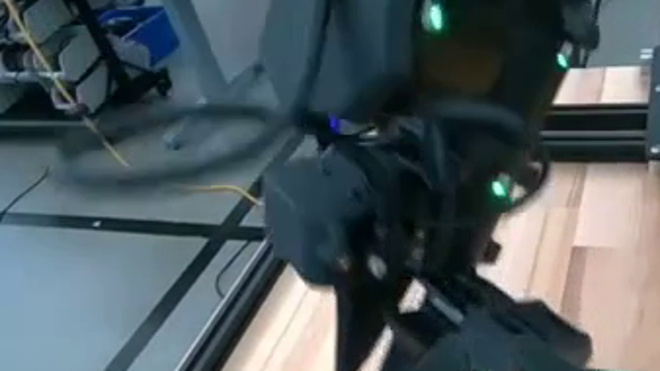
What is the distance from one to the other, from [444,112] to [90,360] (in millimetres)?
1971

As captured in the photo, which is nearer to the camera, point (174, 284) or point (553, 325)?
point (553, 325)

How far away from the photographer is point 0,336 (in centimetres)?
220.0

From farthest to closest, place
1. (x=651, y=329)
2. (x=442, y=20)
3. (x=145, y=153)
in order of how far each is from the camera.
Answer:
(x=145, y=153)
(x=651, y=329)
(x=442, y=20)

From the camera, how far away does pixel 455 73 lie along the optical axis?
8.73 inches

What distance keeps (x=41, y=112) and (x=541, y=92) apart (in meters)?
3.462

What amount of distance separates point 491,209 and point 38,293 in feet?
7.740

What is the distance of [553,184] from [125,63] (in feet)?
10.344

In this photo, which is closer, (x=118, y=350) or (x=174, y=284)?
(x=118, y=350)

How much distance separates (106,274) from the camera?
2.318 meters

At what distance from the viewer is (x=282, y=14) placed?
229 millimetres

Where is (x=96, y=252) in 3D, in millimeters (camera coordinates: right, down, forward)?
(-834, 254, 2455)

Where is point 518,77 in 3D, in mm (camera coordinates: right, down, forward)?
(73, -42, 242)

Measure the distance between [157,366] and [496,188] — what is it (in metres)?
1.779

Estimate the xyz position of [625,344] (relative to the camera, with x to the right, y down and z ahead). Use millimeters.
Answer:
(203, 108, 401)

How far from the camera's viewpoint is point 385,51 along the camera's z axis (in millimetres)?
197

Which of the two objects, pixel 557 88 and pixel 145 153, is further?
pixel 145 153

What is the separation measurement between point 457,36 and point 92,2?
3.336 meters

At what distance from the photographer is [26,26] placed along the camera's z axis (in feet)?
9.413

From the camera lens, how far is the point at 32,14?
294.4 centimetres

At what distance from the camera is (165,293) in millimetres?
2137

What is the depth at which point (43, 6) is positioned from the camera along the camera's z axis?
3003mm

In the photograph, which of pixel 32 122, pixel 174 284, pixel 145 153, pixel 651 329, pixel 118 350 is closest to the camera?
pixel 651 329
